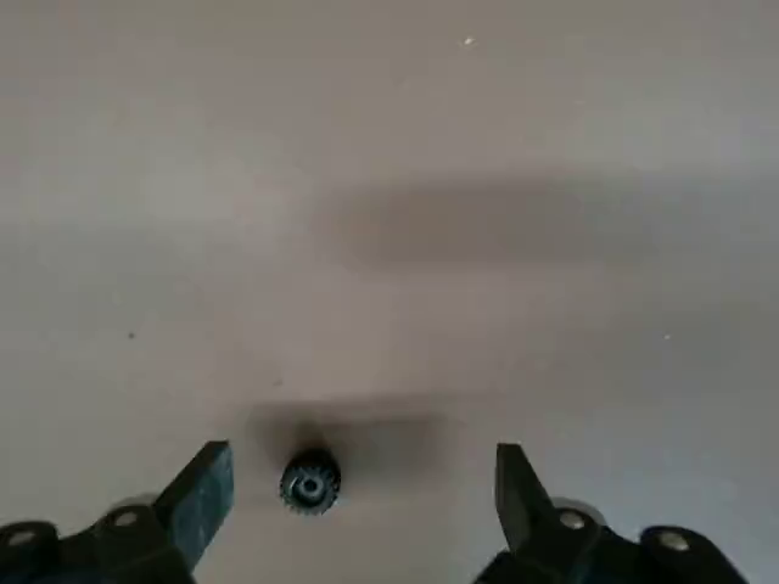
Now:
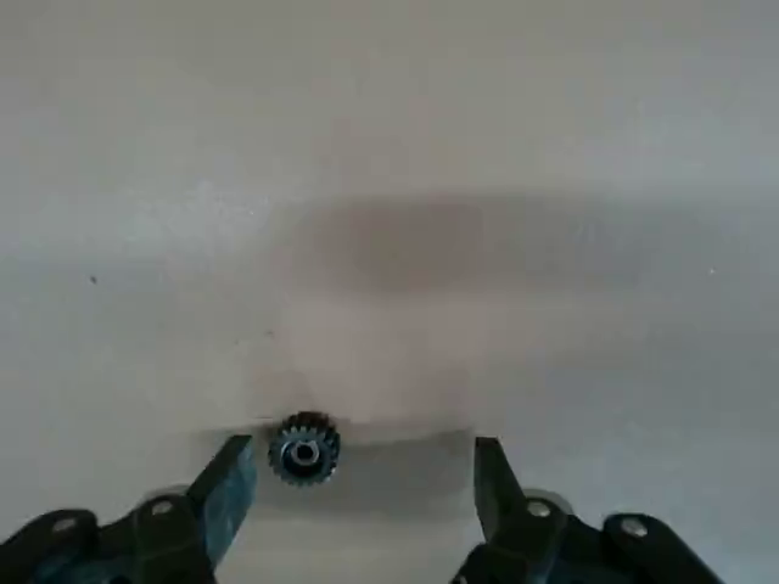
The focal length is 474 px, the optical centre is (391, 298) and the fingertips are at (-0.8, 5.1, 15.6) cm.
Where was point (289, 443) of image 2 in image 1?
[297, 478]
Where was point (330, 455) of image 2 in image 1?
[332, 489]
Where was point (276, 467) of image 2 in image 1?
[287, 498]
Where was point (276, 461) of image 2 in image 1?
[287, 493]
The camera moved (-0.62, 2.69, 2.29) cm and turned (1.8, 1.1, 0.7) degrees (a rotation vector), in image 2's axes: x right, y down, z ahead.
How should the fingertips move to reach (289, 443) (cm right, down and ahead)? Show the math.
In image 1: (297, 478)
Lens distortion: small
Corrected for the turn = (297, 478) rotated by (-1.8, -1.1, -0.7) degrees = (289, 497)
Shift in y = 497 - 443 = 54 px
Pixels from centre = 497 - 298 = 199 px
Depth = (focal length · move down - pixels from centre · move ahead) / shift = (474 · 2.69 - 199 · 2.29) / 54 = (1275.06 - 455.71) / 54 = 819.35 / 54 = 15.2 cm
Right of the camera = (x - centre x) · depth / focal length = (289 - 391) · 15.2 / 474 = -3.3 cm
Down from the camera = (y - centre y) · depth / focal length = (443 - 298) · 15.2 / 474 = 4.6 cm
Offset = (right, down, depth) - fingertips = (-3.3, 4.6, 15.2) - (-0.8, 5.1, 15.6) = (-2.5, -0.5, -0.4) cm
Between the fingers? maybe
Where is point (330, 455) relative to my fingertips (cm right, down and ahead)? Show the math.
In image 1: (332, 489)
Lens distortion: small
Corrected for the turn = (332, 489) rotated by (-1.8, -1.1, -0.7) degrees = (324, 508)
Shift in y = 508 - 455 = 53 px
Pixels from centre = 508 - 298 = 210 px
Depth = (focal length · move down - pixels from centre · move ahead) / shift = (474 · 2.69 - 210 · 2.29) / 53 = (1275.06 - 480.9) / 53 = 794.16 / 53 = 15.0 cm
Right of the camera = (x - centre x) · depth / focal length = (330 - 391) · 15.0 / 474 = -1.9 cm
Down from the camera = (y - centre y) · depth / focal length = (455 - 298) · 15.0 / 474 = 5.0 cm
Offset = (right, down, depth) - fingertips = (-1.9, 5.0, 15.0) - (-0.8, 5.1, 15.6) = (-1.1, -0.1, -0.6) cm
Between the fingers? yes
